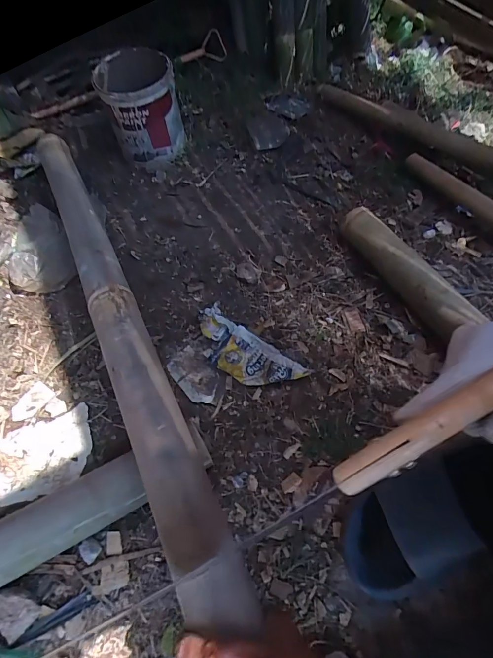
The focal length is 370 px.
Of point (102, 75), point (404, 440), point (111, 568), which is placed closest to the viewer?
point (404, 440)

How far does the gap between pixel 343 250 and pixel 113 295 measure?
0.47 metres

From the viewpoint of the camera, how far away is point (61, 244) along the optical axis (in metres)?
0.79

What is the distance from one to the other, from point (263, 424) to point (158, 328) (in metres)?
0.27

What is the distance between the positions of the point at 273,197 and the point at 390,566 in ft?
2.47

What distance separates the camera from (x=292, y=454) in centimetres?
54.2

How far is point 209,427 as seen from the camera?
0.58 meters

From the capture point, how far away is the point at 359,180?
3.032 ft

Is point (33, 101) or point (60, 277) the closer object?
point (60, 277)

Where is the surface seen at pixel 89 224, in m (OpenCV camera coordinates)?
(-0.289, -0.192, 0.681)

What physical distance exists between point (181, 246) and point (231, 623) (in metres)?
0.67

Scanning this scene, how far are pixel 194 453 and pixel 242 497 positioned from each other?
138mm

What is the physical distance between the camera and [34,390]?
2.022 ft

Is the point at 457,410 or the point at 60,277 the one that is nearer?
the point at 457,410

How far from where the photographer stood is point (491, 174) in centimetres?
87.5

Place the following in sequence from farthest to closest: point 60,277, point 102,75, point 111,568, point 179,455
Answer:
point 102,75, point 60,277, point 111,568, point 179,455

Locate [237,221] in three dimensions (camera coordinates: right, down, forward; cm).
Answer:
(-1.9, -24.2, 82.8)

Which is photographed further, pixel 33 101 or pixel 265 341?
pixel 33 101

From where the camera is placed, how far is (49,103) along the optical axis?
1.13m

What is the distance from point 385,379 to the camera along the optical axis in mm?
608

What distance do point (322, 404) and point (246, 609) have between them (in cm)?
31.4

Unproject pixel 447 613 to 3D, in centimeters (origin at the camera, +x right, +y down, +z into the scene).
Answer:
(23.5, 33.3, 43.1)

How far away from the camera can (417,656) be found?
406 mm
